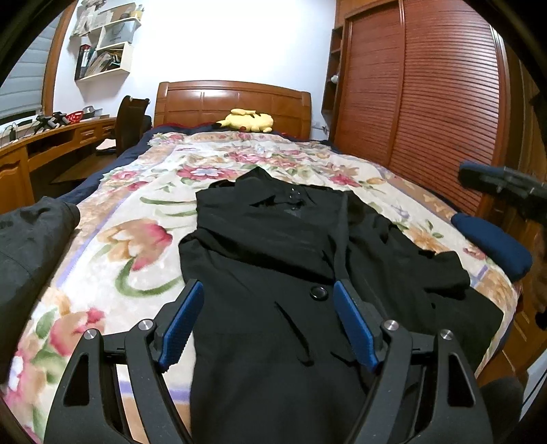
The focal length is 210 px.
Seen from the camera, pixel column 413, row 151 lies at a depth of 87.2 cm.
The estimated depth of pixel column 296, row 338 from the camera is 18.7 cm.
In this image, the depth of pixel column 111, row 299 is roughly 19.6 cm.
